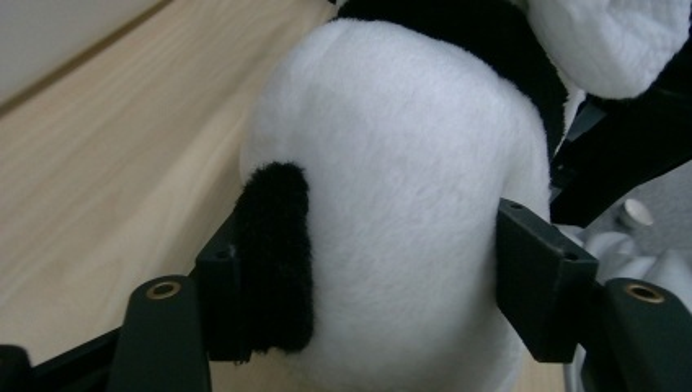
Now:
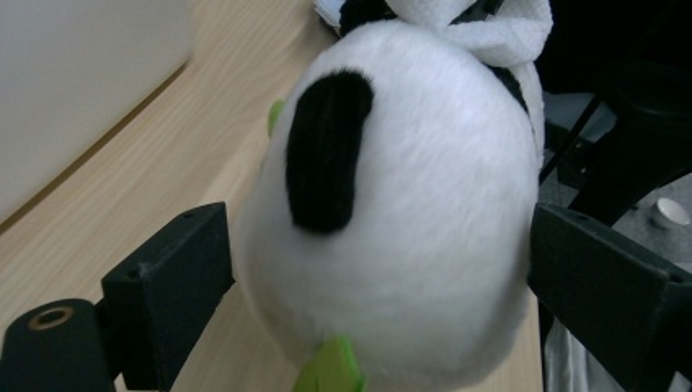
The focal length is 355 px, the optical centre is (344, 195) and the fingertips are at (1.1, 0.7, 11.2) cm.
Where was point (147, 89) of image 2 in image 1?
[135, 7]
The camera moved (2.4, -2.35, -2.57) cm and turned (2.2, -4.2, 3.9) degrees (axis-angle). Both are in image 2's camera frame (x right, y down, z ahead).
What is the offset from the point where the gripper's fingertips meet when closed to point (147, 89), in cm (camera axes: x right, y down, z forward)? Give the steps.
Same point in image 1: (135, 7)
Lens distortion: small
Corrected for the turn = (135, 7) rotated by (-2.2, 4.2, -3.9) degrees = (161, 44)
Disparity in y = 44 - 89 = -45 px
Pixels from centre = 44 - 195 = -151 px
Depth = (focal length * move down - pixels from centre * move ahead) / disparity = (355 * (-2.35) - (-151) * (-2.57)) / (-45) = (-834.25 - 388.07) / (-45) = -1222.32 / (-45) = 27.2 cm
Right of the camera: about -15.3 cm
Down from the camera: about -8.2 cm
From the fingertips = (right, down, depth) - fingertips = (-15.3, -8.2, 27.2) - (1.1, 0.7, 11.2) = (-16.4, -8.9, 16.0) cm
If I closed now, would that point be between the fingertips? no
